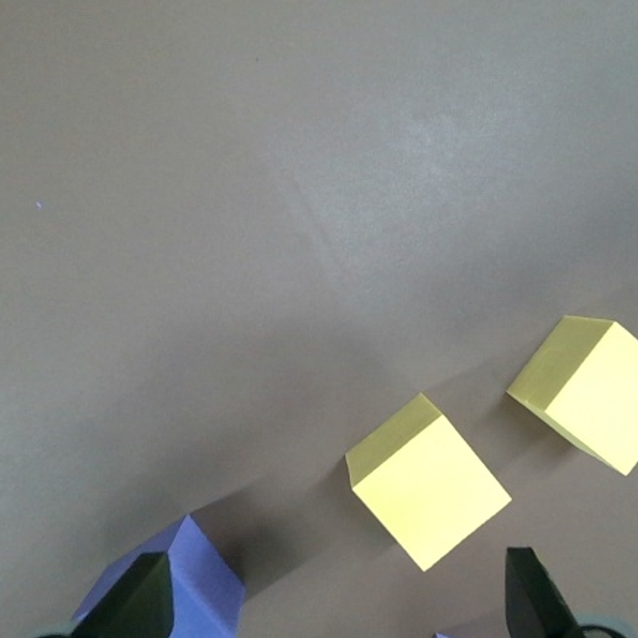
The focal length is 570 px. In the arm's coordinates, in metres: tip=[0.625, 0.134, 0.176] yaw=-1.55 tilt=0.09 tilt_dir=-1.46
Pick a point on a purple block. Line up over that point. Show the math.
Purple block: at (205, 586)
Going straight down, the gripper lands at: (330, 420)
Error right in the image: about -0.070 m
Error up in the image: about -0.081 m
Image right, in the arm's axes = (cos(yaw), sin(yaw)) = (cos(-1.55), sin(-1.55)) = (0.021, -1.000)
Image up, in the arm's axes = (-sin(yaw), cos(yaw)) = (1.000, 0.021)
Move = error right * image right + error up * image up = -0.070 * (0.021, -1.000) + (-0.081) * (1.000, 0.021) = (-0.082, 0.068) m
New position = tip + move = (0.625, 0.134) + (-0.082, 0.068) = (0.543, 0.202) m
Length of the move = sqrt((-0.082)^2 + 0.068^2) = 0.107 m
Lined up already (within 0.02 m)? 0.107 >= 0.02, so no
